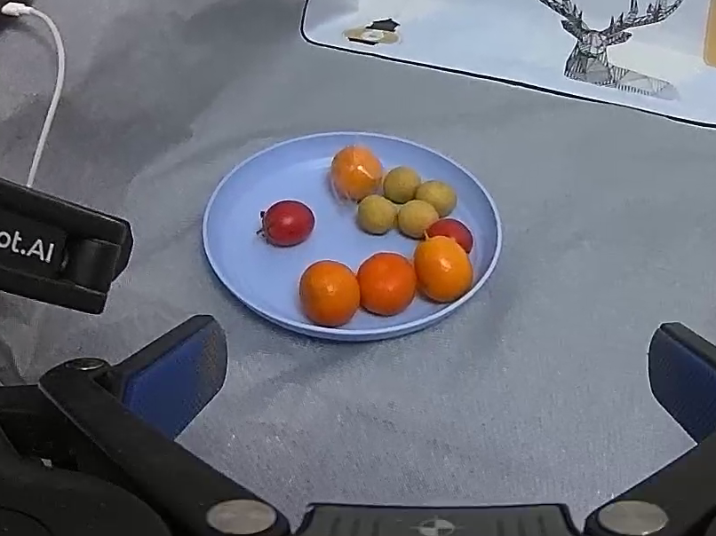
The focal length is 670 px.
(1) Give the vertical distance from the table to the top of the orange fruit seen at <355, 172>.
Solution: 1.3 inches.
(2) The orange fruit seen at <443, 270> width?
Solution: 1.3 inches.
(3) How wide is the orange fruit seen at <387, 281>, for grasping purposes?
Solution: 1.3 inches.
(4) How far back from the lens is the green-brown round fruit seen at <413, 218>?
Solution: 17.5 inches.
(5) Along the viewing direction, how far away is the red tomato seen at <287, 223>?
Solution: 16.6 inches.
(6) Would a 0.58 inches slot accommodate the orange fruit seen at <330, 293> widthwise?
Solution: No.
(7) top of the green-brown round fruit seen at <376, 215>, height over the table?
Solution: 0.8 inches.
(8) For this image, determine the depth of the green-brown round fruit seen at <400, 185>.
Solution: 18.6 inches.
